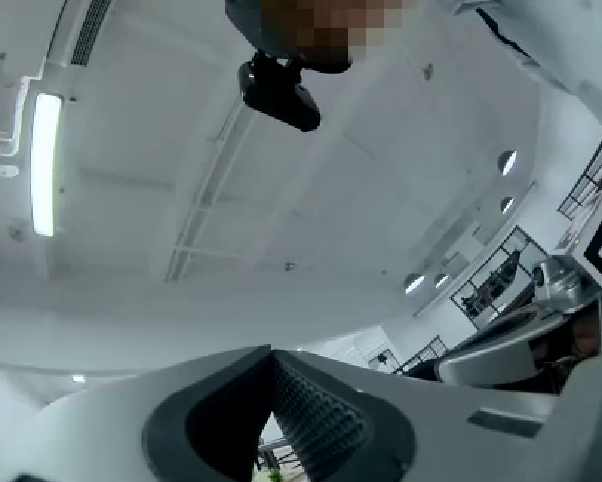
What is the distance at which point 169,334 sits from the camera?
7.489ft

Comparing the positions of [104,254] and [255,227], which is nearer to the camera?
[104,254]

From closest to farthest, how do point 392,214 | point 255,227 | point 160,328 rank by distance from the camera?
point 160,328
point 255,227
point 392,214

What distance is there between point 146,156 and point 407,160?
149.96 inches

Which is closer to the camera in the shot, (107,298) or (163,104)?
(163,104)

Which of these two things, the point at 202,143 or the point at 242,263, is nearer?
the point at 202,143

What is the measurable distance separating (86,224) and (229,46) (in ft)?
7.374

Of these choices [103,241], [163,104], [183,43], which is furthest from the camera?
[103,241]

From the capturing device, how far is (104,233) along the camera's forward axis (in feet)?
6.292

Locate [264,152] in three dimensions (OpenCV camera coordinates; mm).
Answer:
(-400, -1011, 2393)

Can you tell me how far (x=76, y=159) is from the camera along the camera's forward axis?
1334 millimetres

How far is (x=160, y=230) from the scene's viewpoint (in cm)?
227.4

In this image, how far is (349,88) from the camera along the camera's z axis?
2.306m

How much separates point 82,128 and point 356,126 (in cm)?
300.2

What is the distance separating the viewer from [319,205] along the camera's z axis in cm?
337.1

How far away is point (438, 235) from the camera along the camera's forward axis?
577.0cm

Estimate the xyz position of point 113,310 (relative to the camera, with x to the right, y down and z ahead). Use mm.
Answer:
(-2116, 819, 1986)

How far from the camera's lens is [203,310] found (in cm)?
276.6

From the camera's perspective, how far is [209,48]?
1392 mm

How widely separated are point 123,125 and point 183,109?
540mm

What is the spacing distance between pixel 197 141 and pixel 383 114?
2444mm

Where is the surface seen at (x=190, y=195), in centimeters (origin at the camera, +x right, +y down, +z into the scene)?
(-113.3, -47.6, 210.3)

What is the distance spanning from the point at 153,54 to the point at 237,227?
85.82 inches
